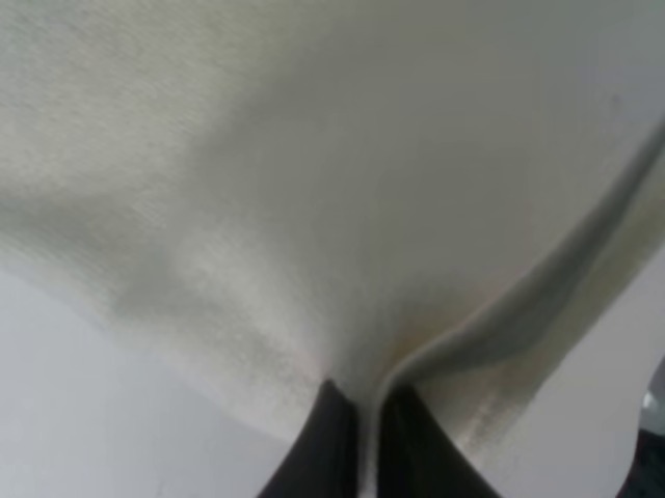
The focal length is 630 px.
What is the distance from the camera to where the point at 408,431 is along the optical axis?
3.83 inches

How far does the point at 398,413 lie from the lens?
103mm

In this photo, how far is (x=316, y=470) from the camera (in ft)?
0.287

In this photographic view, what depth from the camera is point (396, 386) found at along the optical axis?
0.115 m
